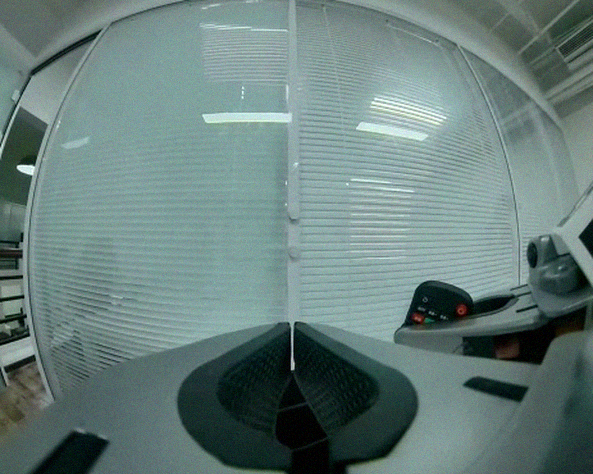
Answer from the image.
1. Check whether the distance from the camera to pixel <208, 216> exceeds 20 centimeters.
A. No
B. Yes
B
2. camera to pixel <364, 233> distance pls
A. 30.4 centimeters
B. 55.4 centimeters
B
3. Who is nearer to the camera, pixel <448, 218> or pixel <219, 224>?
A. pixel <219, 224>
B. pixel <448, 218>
A
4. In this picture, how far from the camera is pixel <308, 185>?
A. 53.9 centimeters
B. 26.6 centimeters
A
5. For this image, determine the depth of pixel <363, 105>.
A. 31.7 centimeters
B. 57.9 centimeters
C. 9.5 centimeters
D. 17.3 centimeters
B
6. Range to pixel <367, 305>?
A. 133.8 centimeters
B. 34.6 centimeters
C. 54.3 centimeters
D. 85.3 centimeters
C
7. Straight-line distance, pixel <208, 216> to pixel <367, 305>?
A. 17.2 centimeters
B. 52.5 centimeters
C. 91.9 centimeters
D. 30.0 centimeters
B
